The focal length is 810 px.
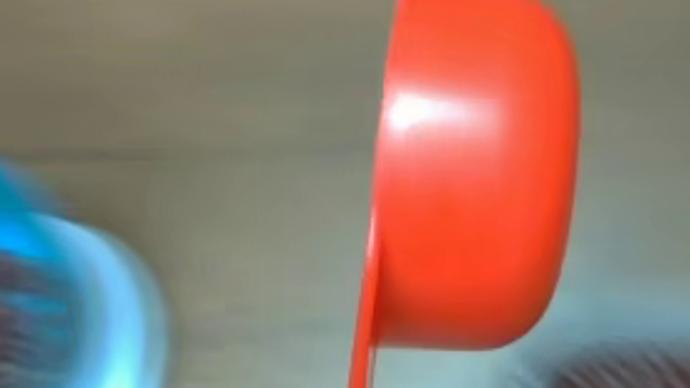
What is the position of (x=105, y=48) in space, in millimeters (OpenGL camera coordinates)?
(-151, 92, -517)

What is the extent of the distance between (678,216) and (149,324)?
290mm

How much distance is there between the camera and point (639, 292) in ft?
1.310

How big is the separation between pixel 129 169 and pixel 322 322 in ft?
0.499

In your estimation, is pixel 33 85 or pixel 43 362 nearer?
pixel 43 362

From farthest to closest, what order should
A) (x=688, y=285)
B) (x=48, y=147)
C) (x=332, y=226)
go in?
(x=48, y=147)
(x=332, y=226)
(x=688, y=285)

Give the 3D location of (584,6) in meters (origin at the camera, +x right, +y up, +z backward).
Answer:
(0.140, 0.109, -0.464)

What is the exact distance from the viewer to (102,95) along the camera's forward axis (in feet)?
1.653

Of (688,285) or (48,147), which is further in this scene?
(48,147)

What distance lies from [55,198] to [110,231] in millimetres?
43

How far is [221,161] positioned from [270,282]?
0.265 feet

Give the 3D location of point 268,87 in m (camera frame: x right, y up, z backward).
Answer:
(-0.045, 0.063, -0.484)

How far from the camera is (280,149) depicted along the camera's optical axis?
18.40 inches

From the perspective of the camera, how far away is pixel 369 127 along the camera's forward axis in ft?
1.516

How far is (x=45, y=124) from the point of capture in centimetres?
50.4

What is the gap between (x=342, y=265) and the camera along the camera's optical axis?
43.5 cm

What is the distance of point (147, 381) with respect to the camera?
1.414ft

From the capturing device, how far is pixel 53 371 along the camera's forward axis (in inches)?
15.60

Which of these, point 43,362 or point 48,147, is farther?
point 48,147

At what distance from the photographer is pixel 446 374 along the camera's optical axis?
0.405 meters

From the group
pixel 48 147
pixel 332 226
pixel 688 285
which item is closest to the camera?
pixel 688 285

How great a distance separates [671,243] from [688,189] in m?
0.032

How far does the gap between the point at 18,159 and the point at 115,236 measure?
87mm
